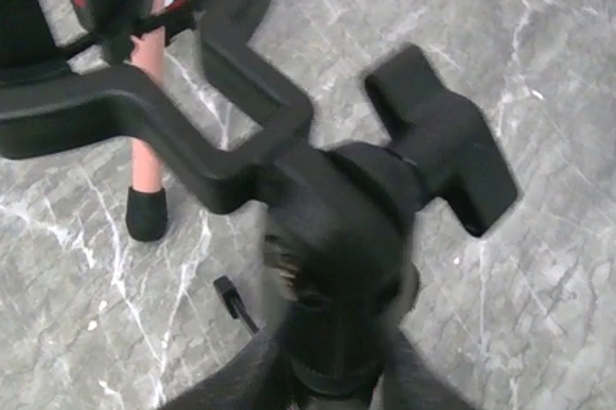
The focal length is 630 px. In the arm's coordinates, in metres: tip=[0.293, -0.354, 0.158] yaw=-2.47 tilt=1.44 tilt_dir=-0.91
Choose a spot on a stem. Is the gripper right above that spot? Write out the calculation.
Stem: at (338, 345)
Going straight down, the gripper lands at: (337, 335)
Offset right in the picture: about -0.001 m
Offset up in the picture: about -0.017 m
Picture right, in the arm's axes = (cos(yaw), sin(yaw)) = (cos(-2.47), sin(-2.47)) = (-0.783, -0.622)
Picture up, in the arm's axes = (-sin(yaw), cos(yaw)) = (0.622, -0.783)
Move = offset right * picture right + offset up * picture up = -0.001 * (-0.783, -0.622) + (-0.017) * (0.622, -0.783) = (-0.010, 0.014) m
Goal = tip + move = (0.293, -0.354) + (-0.010, 0.014) = (0.283, -0.340) m
Distance to move = sqrt((-0.010)^2 + 0.014^2) = 0.017 m
Lined up (within 0.02 m)? 0.017 < 0.02, so yes
